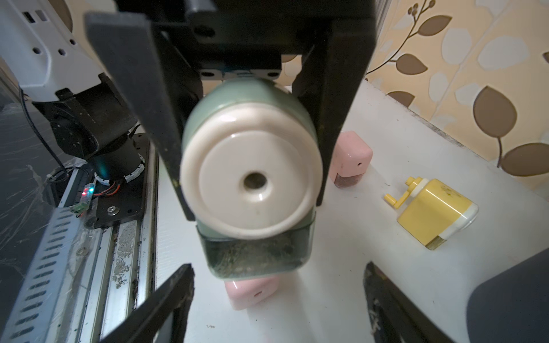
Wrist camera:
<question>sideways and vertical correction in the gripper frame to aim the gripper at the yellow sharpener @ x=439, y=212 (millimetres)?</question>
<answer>Right by 218 mm and down by 81 mm</answer>
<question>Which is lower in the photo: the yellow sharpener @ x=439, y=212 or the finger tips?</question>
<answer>The finger tips</answer>
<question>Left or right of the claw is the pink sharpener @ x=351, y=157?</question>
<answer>Right</answer>
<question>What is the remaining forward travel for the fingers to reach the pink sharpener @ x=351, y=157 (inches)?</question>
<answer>9.0 in</answer>
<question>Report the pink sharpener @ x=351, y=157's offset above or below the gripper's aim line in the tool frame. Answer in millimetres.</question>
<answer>Down by 39 mm</answer>
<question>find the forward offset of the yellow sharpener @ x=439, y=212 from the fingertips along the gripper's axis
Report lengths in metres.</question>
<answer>0.151 m</answer>
